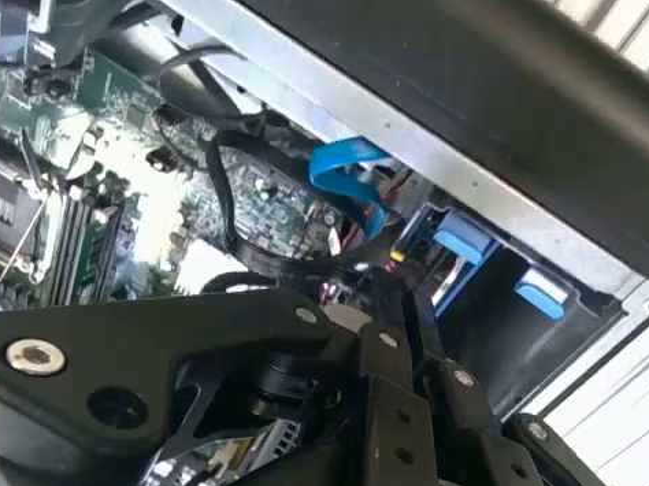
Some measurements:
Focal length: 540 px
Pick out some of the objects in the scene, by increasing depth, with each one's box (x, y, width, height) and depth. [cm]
1. blue flat cable: [309, 137, 81, 103], 16.2 cm
2. black cable: [155, 44, 109, 85], 31.4 cm

